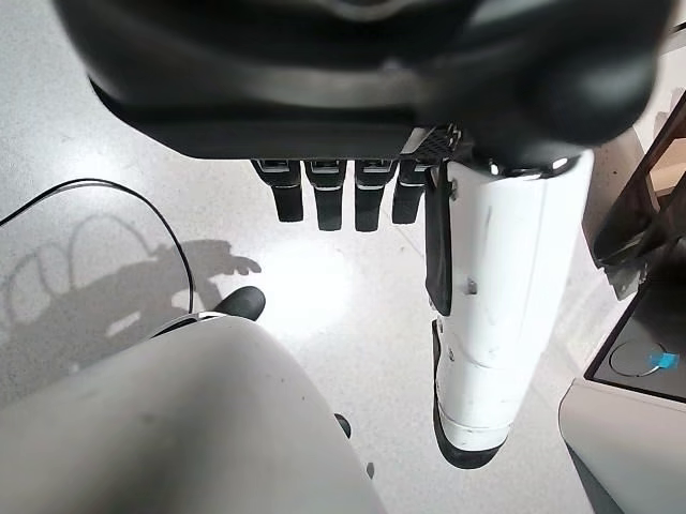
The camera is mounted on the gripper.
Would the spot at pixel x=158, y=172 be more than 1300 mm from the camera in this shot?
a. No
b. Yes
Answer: a
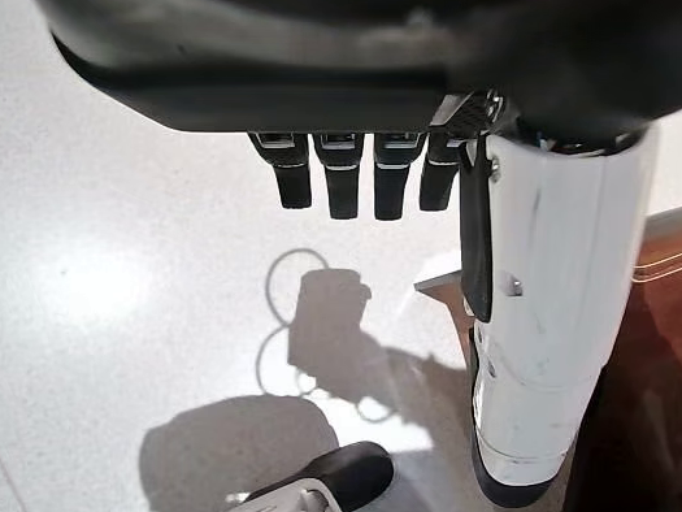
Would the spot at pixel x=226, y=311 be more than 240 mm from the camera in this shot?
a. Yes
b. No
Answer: a
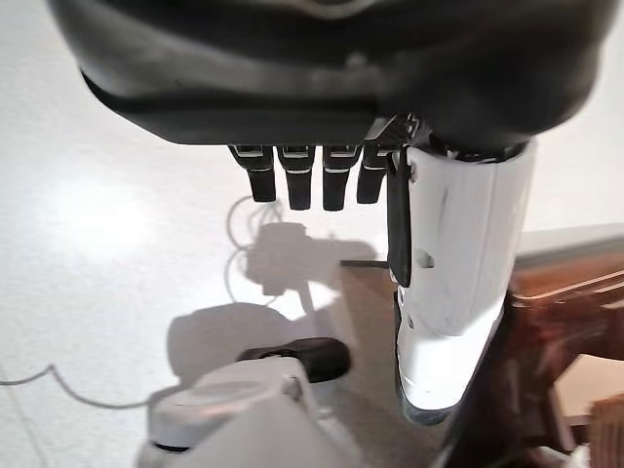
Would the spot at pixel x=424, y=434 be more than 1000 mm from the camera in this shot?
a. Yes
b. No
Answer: b
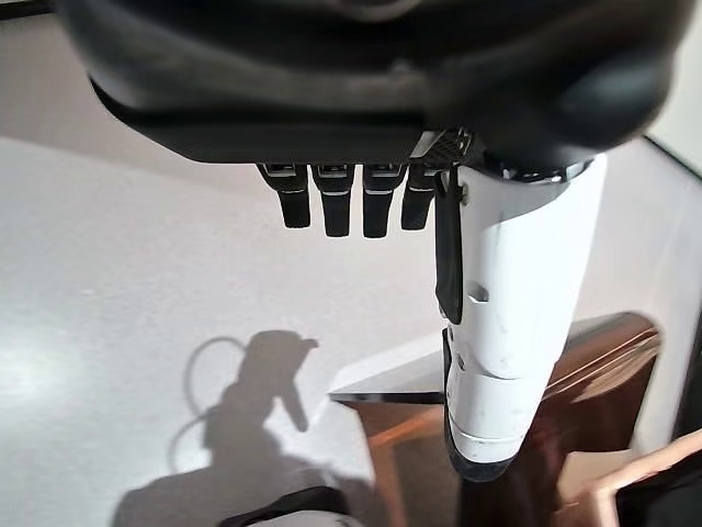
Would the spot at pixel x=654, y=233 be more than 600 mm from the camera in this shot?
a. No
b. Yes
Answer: b
